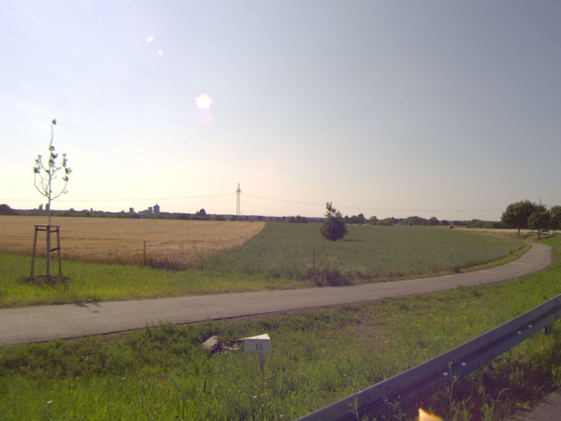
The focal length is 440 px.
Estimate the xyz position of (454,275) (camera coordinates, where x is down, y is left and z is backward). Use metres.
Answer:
(3.33, -9.26, -23.13)

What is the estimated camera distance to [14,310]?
29.4ft

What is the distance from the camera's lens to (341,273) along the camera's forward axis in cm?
1759

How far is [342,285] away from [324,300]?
4557mm

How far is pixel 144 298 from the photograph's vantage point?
11213 mm

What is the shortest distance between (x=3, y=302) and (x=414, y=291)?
477 inches

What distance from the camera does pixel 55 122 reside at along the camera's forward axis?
1490 centimetres

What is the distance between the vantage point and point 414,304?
11800 millimetres

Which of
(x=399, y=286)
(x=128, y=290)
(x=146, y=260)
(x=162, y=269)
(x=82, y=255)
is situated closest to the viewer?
(x=128, y=290)

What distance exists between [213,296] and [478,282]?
12770 millimetres

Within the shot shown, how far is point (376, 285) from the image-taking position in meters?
17.0

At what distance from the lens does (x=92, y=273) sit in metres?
16.0

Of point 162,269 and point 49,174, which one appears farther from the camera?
point 162,269

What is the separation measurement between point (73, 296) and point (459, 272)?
21776 millimetres

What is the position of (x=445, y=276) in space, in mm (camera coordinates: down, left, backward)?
(3278, -8566, -22536)

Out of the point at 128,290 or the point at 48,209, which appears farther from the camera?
the point at 48,209

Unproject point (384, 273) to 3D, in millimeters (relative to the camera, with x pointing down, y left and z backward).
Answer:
(2893, -5006, -20965)

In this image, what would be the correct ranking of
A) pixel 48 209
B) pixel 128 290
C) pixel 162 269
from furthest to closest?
1. pixel 162 269
2. pixel 48 209
3. pixel 128 290

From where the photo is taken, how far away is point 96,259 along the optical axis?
21.1m

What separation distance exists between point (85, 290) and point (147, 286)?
5.95 feet

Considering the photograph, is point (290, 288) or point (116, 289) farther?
point (290, 288)

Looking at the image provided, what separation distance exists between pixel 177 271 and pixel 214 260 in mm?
2455

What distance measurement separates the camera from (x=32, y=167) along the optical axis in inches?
538
